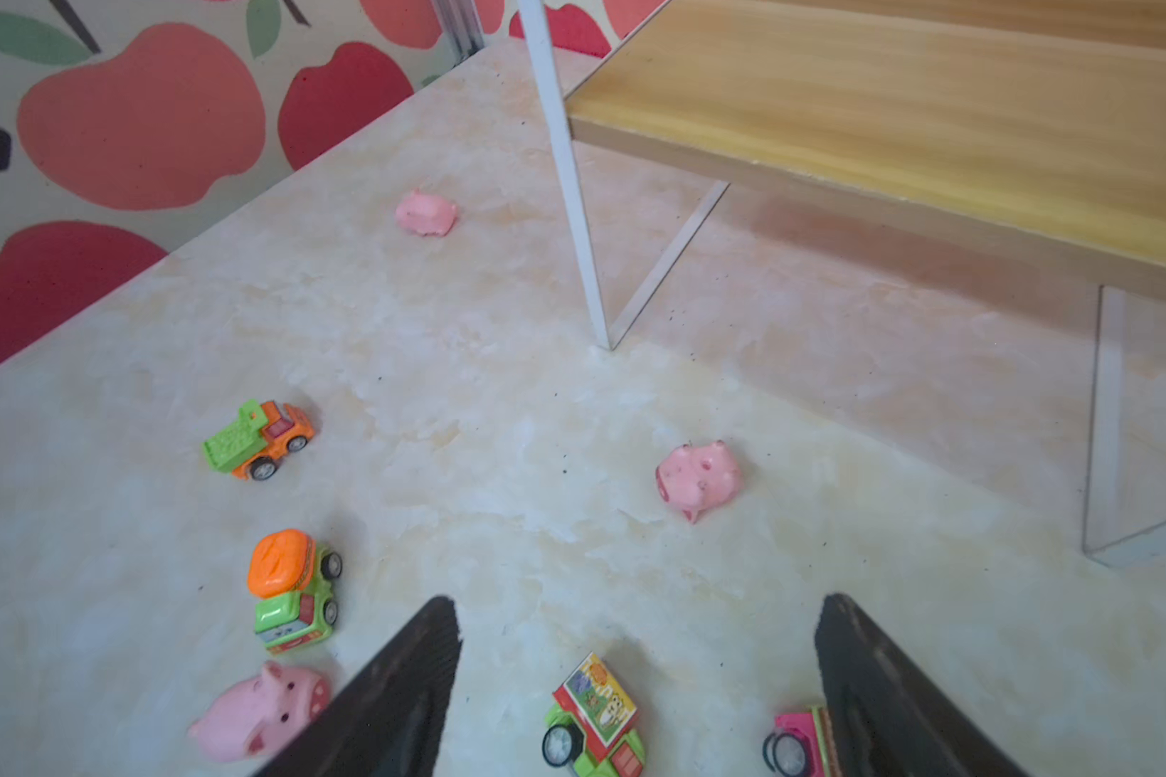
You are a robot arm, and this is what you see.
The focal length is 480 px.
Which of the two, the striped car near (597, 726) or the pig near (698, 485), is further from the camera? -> Measured from the camera, the farther of the striped car near (597, 726) and the pig near (698, 485) is the pig.
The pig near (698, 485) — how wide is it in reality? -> Edge to edge, the pig near (698, 485) spans 4.5 cm.
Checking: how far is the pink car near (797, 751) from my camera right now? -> In this image, the depth of the pink car near (797, 751) is roughly 18.2 cm.
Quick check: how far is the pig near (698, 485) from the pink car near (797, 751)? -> The real-world distance between the pig near (698, 485) and the pink car near (797, 751) is approximately 10.4 cm.
